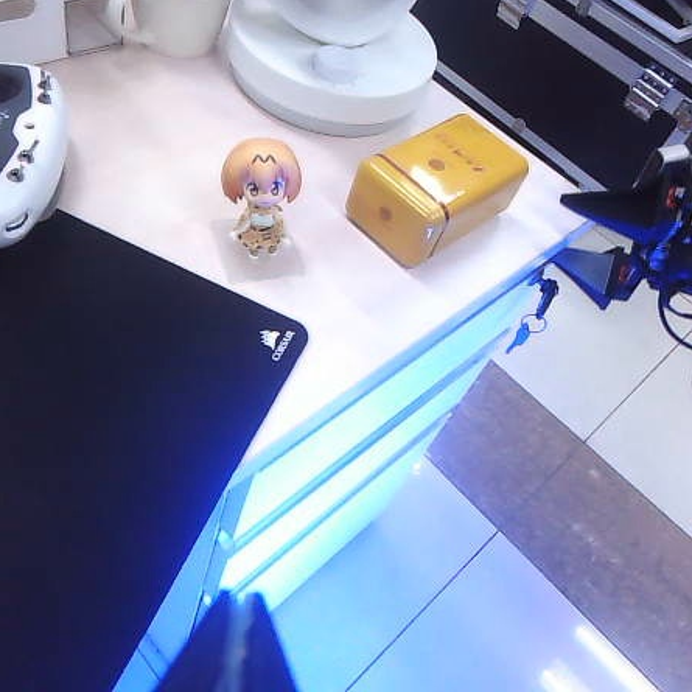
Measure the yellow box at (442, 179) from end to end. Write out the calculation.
Actual size ≈ 14.2 cm
Opposite edges: (365, 229), (501, 142)
Size in the image = √((501 − 365)² + (229 − 142)²) = 161 px
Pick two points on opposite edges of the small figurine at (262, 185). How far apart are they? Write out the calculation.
Actual size ≈ 8.2 cm
Opposite edges: (253, 138), (276, 249)
Size in the image = √((276 − 253)² + (249 − 138)²) = 113 px
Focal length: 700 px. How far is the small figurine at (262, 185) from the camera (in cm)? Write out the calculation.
Depth = focal length × actual size / size in the image = 700 × 8.2 / 113 = 50.8 cm
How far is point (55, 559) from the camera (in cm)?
37.6
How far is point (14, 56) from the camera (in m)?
0.615
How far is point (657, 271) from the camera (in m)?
0.624
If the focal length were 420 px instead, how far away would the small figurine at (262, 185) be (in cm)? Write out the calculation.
Depth = focal length × actual size / size in the image = 420 × 8.2 / 113 = 30.5 cm
